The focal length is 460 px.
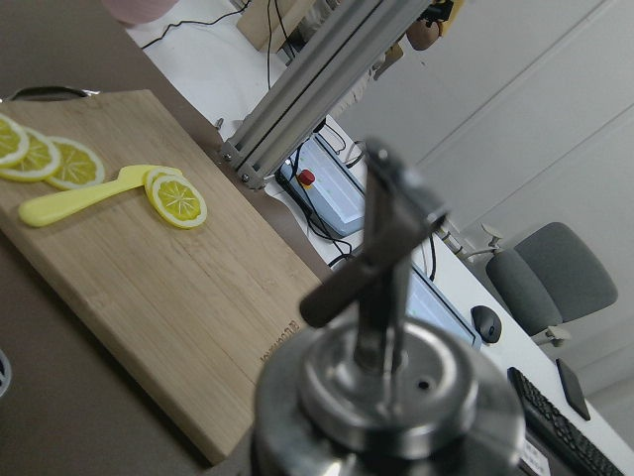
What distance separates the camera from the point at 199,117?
0.577 meters

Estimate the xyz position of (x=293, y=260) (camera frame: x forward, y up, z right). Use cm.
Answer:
(50.8, -2.6, -2.7)

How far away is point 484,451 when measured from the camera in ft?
0.526

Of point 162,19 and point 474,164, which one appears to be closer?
point 162,19

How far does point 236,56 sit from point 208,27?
0.088 meters

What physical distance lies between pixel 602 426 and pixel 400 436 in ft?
4.267

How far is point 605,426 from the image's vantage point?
1180 mm

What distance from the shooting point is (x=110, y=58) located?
53.8cm

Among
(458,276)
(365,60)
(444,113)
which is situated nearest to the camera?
(365,60)

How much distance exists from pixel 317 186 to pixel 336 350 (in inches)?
26.98

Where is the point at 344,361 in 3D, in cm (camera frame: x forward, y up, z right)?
(18.3, -5.0, 1.0)

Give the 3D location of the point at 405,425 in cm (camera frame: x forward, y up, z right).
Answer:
(15.8, -6.5, 3.0)

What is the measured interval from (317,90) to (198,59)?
1.756 feet

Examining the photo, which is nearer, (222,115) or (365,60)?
(365,60)

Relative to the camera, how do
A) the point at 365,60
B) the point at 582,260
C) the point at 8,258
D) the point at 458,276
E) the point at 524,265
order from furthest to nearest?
the point at 524,265
the point at 582,260
the point at 458,276
the point at 365,60
the point at 8,258

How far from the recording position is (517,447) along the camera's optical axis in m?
0.163

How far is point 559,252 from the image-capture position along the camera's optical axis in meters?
2.035

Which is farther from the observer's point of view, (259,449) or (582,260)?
(582,260)

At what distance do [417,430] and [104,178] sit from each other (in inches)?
13.56

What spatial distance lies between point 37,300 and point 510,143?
2212 millimetres

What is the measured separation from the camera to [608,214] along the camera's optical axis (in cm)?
210.1

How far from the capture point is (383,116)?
92.80 inches

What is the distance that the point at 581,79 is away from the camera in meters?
1.981
